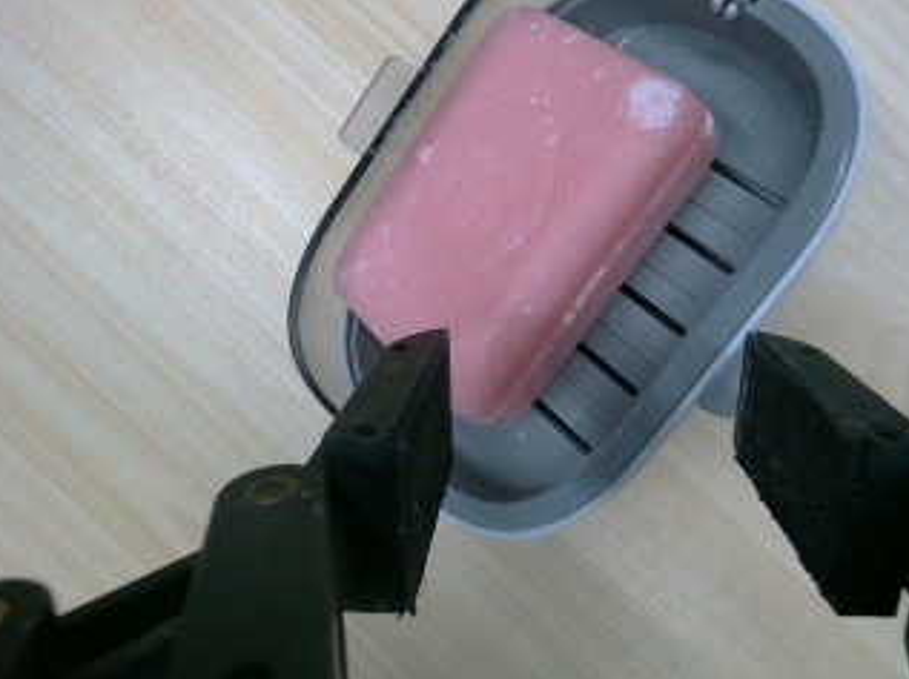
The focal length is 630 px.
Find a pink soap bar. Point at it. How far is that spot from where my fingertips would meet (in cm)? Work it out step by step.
Where the fingertips would meet: at (590, 376), depth ~ 11.2 cm
Pink soap bar: at (531, 213), depth ~ 13.9 cm
Forward = object depth - fingertip depth = 13.9 - 11.2 = 2.7 cm
Right of the fingertips ~ -1.1 cm
Down from the fingertips ~ -3.5 cm
Straight-line distance = sqrt(forward**2 + right**2 + down**2) = sqrt(2.7**2 + (-1.1)**2 + (-3.5)**2) = 4.6 cm
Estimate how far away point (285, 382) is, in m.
0.191
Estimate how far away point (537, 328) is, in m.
0.138
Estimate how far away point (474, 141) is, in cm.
14.3
